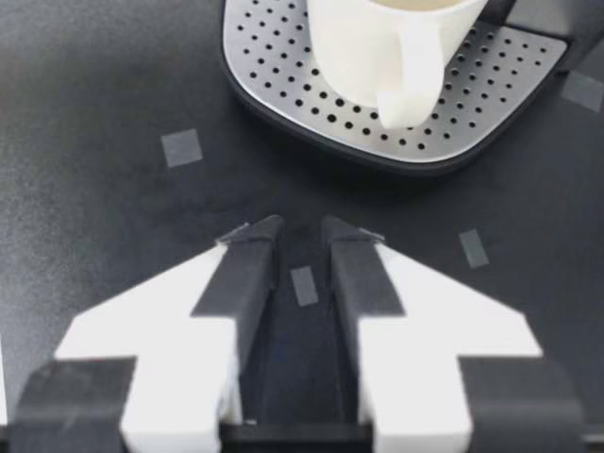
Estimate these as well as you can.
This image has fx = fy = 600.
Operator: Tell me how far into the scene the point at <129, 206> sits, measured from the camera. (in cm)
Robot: Around 31.4 cm
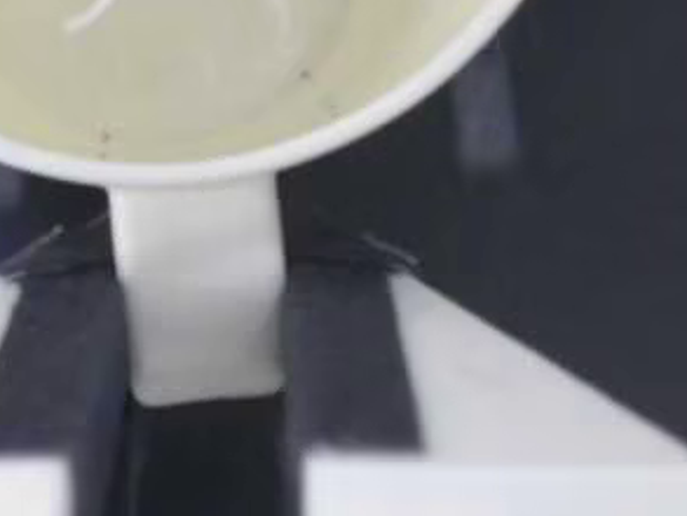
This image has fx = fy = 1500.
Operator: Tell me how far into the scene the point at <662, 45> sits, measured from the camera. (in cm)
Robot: Around 28.3 cm
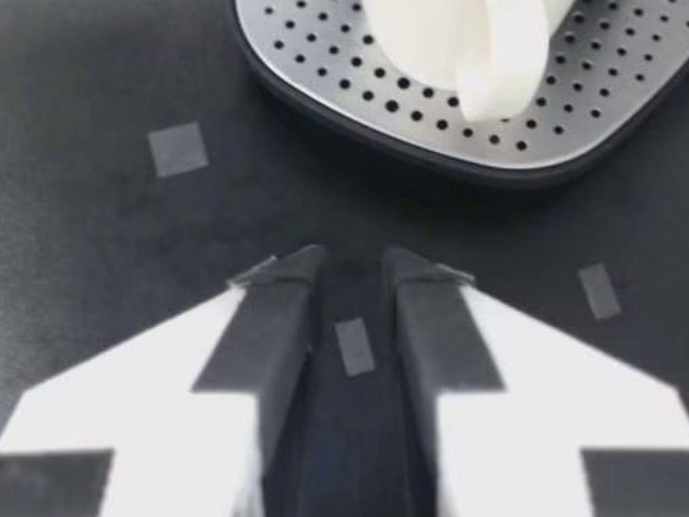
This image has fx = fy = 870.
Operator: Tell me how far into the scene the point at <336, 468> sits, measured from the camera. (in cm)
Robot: Around 29.3 cm
